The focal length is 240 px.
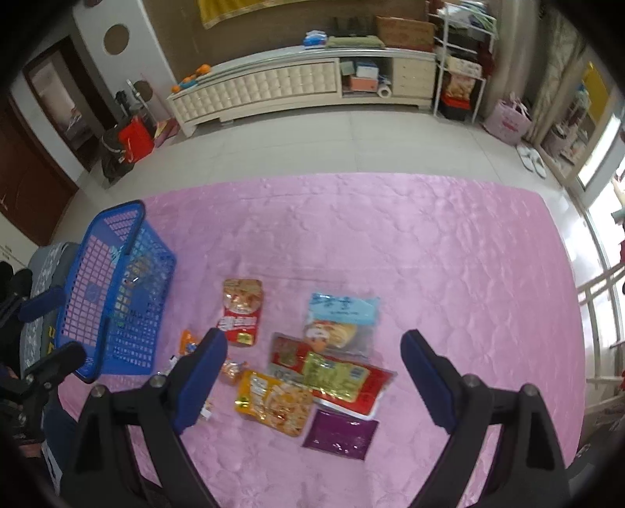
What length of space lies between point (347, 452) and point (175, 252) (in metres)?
0.41

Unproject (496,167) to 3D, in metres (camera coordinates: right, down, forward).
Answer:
(0.987, -0.532, 0.927)

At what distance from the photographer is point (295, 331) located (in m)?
0.29

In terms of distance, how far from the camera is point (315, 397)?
24.7cm

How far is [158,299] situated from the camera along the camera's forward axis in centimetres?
31.6

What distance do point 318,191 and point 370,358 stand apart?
0.887 ft

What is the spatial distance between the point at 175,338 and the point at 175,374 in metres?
0.29

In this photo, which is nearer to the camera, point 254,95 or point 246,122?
point 254,95

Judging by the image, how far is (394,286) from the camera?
298 mm

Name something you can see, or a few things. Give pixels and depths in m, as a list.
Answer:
- yellow packet [273, 402]: 0.248 m
- basket [116, 289]: 0.217 m
- red-green packet [332, 375]: 0.245 m
- purple packet [340, 434]: 0.219 m
- light blue packet [344, 317]: 0.258 m
- long white cabinet [273, 90]: 1.143 m

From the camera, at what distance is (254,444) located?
0.23 meters

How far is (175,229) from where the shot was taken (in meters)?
0.40

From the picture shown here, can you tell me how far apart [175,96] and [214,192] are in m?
1.36

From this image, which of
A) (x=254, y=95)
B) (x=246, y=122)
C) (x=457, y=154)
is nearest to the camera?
(x=457, y=154)

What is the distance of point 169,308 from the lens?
0.33m

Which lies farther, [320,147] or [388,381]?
[320,147]

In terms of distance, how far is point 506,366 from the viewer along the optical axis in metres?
0.22

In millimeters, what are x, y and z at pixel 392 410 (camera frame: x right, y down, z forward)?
(91, 167, 230)
